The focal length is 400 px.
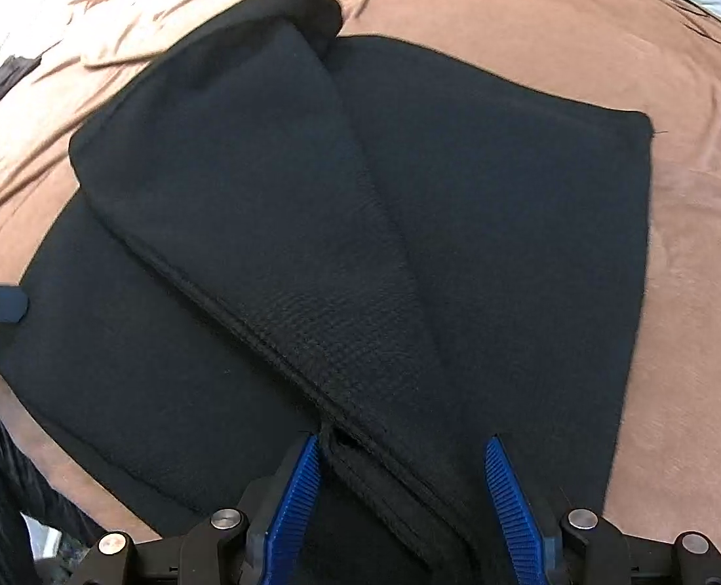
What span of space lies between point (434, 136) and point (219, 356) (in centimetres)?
14.7

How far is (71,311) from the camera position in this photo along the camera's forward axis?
16.2cm

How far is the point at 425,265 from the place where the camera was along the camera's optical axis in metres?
0.16

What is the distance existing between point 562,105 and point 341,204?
0.17 m

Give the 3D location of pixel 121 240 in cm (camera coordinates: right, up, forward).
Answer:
(-11.3, 2.7, 17.0)

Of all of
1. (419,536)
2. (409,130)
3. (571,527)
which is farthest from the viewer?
(409,130)

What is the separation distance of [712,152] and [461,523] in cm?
34.8

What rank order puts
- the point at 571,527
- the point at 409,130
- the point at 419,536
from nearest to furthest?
1. the point at 571,527
2. the point at 419,536
3. the point at 409,130

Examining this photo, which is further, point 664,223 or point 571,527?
point 664,223

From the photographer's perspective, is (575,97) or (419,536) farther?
(575,97)

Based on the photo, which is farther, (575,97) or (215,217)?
(575,97)

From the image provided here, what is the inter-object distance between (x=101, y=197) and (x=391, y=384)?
0.17 metres

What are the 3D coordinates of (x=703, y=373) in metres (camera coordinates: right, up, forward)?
(0.188, -0.040, 0.165)

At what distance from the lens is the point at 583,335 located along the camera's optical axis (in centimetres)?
15.6

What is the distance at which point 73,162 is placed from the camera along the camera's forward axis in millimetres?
183

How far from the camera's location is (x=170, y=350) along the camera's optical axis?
0.479ft

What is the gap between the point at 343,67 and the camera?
229 millimetres

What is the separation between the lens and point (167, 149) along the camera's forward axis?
17.9cm

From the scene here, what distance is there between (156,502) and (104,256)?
11.6cm

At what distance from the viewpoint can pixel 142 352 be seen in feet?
0.48

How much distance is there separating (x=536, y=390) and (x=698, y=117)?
326 mm

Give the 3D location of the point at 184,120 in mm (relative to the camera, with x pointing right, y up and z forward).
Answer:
(-91, 89, 184)

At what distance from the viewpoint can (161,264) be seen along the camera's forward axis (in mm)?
150
